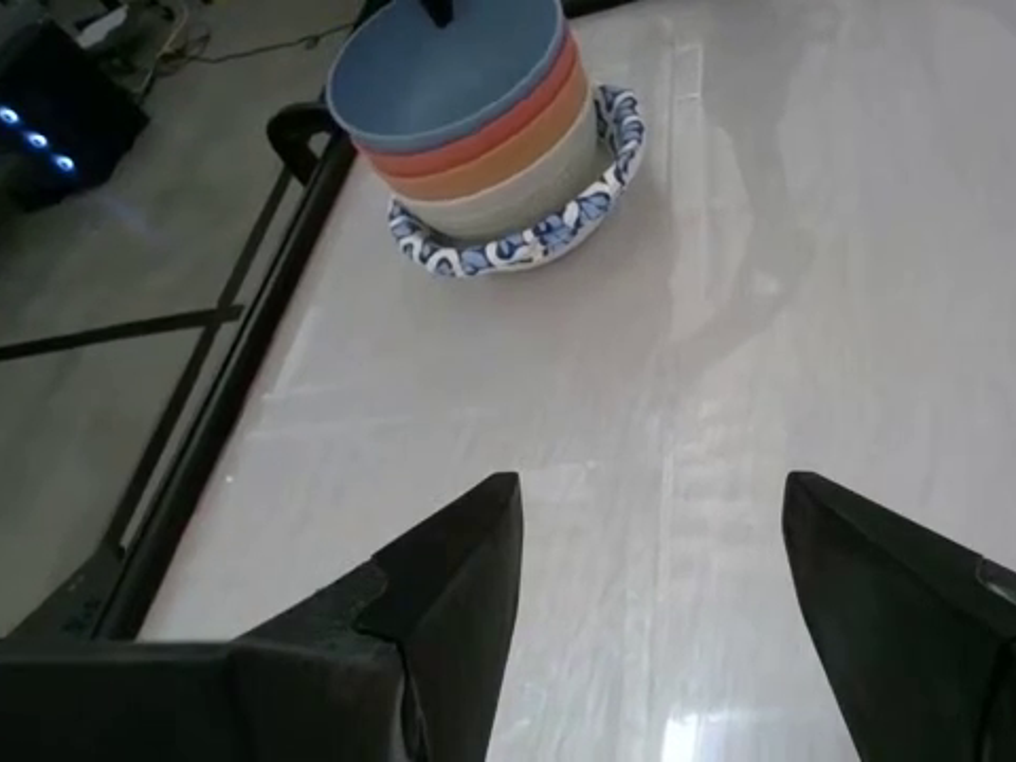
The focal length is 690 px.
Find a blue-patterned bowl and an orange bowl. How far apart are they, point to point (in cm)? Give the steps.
Blue-patterned bowl: at (532, 246), depth ≈ 46.2 cm
Orange bowl: at (513, 155), depth ≈ 43.1 cm
Offset across the image ≈ 5.2 cm
Depth offset = 46.2 - 43.1 = 3.1 cm
Total distance = √(offset across the image² + depth offset²) = √(5.2² + 3.1²) = 6.1 cm
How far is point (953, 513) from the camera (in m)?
0.329
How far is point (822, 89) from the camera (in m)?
0.550
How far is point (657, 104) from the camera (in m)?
0.613
